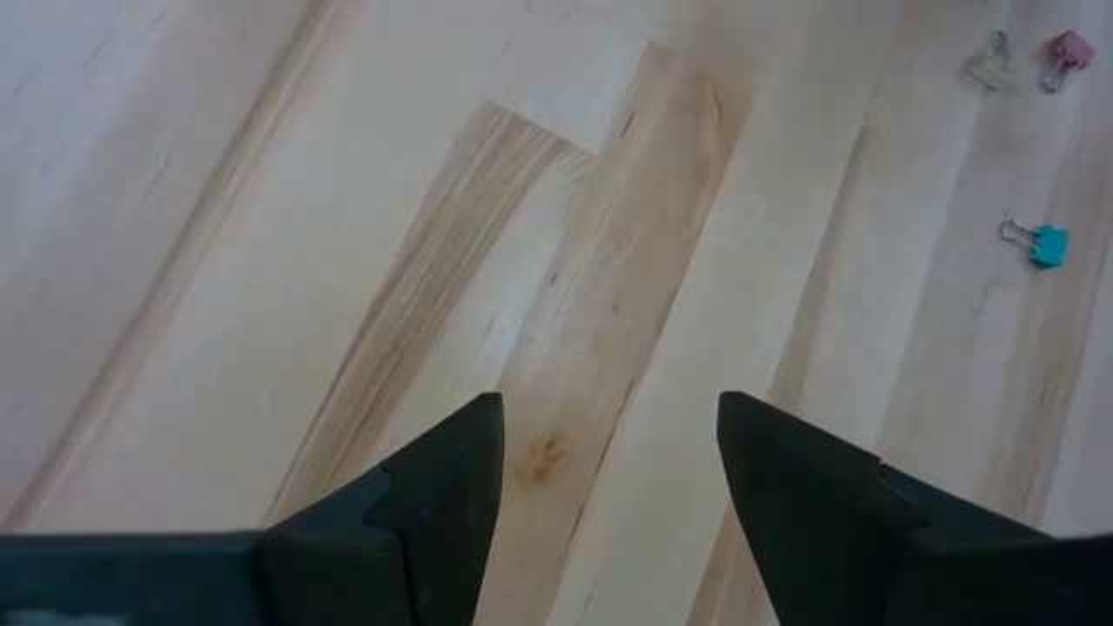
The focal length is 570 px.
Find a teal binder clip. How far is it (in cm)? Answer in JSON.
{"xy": [1046, 242], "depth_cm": 22.2}
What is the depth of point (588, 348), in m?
0.181
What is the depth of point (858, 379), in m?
0.201
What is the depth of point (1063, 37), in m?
0.235
